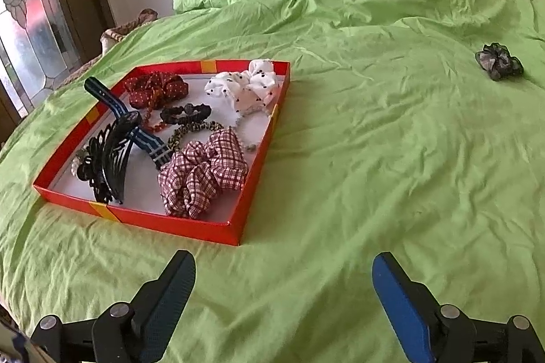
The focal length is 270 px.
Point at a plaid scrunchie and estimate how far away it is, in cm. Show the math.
Position in the image: (200, 172)
Endpoints: (162, 199), (241, 148)
Span in pixels = √((241 − 162)² + (199 − 148)²) = 94 px
Physical span ≈ 7.5 cm
Distance from the camera = focal length × physical span ÷ span in pixels = 270 × 7.5 ÷ 94 = 21.5 cm
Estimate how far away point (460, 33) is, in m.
0.42
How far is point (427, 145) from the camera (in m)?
0.26
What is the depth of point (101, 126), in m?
0.32
